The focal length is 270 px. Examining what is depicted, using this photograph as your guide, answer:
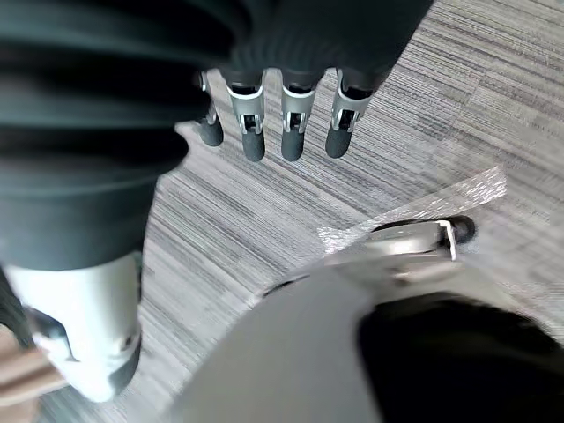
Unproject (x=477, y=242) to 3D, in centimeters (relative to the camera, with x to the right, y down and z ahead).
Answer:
(38.5, 4.1, 50.7)

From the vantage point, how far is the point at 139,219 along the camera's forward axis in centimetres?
6.7

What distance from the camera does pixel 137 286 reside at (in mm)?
78

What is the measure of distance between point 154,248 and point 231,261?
24.4cm

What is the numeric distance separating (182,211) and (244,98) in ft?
2.113

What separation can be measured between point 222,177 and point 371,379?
651mm

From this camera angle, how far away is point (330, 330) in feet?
0.323

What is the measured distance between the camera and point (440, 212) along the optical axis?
0.526m

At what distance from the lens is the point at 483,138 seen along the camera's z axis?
19.83 inches

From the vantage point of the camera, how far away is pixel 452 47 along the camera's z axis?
52.0 cm

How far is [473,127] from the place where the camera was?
50.9 centimetres

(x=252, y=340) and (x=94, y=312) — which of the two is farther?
(x=252, y=340)

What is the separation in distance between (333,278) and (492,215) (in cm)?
52.5

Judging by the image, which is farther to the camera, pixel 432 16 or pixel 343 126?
pixel 432 16

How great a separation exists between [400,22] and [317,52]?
20 millimetres

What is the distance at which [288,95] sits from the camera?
135mm

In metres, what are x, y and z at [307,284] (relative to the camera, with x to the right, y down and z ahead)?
(0.016, 0.031, 0.129)

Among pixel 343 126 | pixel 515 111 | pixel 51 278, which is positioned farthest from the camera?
pixel 515 111

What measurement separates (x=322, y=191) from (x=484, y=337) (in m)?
0.523

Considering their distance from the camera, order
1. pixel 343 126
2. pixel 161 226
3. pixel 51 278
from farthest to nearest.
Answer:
pixel 161 226
pixel 343 126
pixel 51 278

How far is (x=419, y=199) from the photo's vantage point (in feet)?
1.763

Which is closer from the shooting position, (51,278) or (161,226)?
(51,278)

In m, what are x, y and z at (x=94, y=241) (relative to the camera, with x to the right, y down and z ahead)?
(-0.041, 0.005, 0.061)
